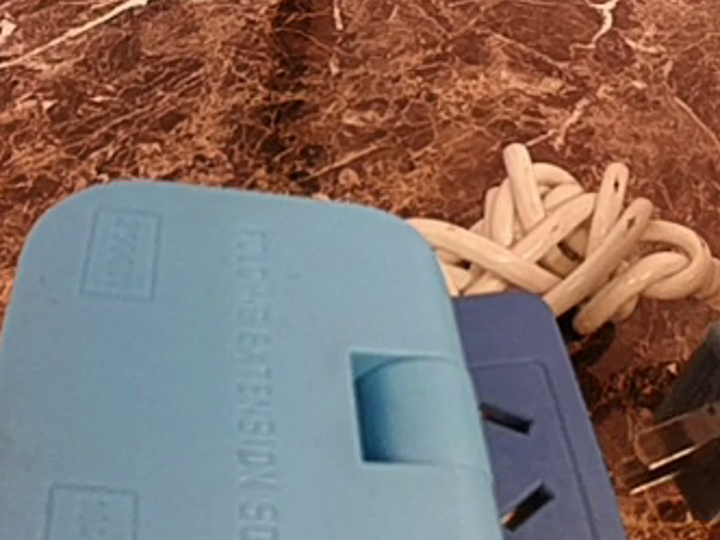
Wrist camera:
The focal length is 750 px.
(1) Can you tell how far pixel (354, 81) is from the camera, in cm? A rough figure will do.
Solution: About 31 cm from the camera.
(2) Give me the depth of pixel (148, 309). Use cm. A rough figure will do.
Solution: I'd say 8 cm.
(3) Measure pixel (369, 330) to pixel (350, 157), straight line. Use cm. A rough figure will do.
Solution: 20 cm
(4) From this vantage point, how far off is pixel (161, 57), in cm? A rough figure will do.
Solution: 31 cm from the camera.
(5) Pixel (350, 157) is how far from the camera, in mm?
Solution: Depth: 278 mm.
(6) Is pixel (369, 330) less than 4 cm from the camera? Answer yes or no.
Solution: no
